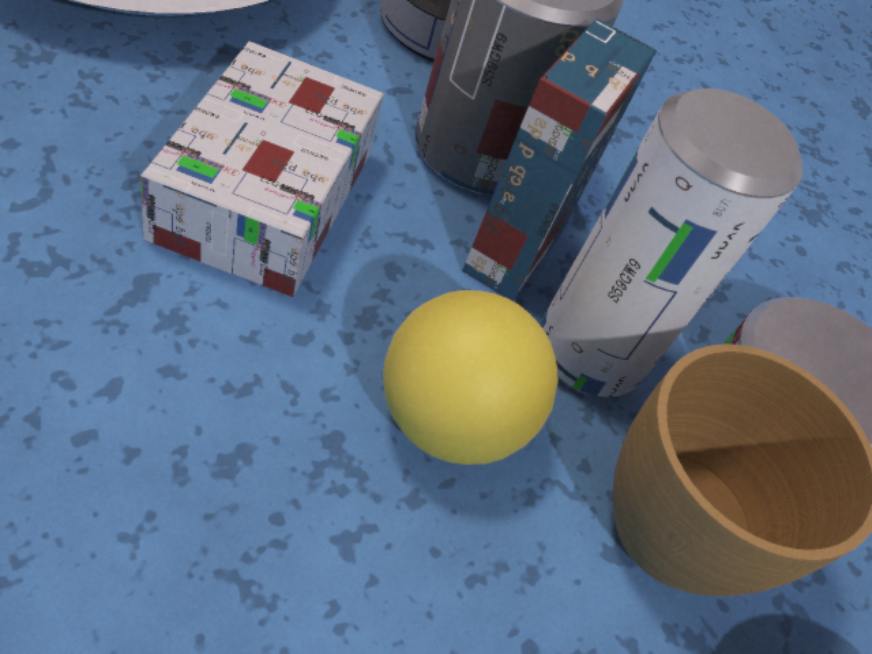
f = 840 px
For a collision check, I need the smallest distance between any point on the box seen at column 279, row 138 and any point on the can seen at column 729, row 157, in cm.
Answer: 11
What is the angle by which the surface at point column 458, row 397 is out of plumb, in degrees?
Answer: 40
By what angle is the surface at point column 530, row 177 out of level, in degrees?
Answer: 90
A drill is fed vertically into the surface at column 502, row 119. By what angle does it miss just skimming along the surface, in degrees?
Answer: 0
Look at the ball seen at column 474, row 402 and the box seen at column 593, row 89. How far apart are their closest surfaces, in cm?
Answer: 4
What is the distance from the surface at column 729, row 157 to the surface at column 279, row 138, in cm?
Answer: 19
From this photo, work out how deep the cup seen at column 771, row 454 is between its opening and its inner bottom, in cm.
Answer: 6
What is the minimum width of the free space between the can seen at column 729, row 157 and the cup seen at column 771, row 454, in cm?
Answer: 2
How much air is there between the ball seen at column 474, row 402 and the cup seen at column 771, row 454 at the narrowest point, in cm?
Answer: 3
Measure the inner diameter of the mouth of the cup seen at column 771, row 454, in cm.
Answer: 8
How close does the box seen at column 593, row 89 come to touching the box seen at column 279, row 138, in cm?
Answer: 7
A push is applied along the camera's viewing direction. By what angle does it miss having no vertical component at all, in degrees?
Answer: 51
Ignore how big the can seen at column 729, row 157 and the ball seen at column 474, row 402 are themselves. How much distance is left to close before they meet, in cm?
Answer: 2
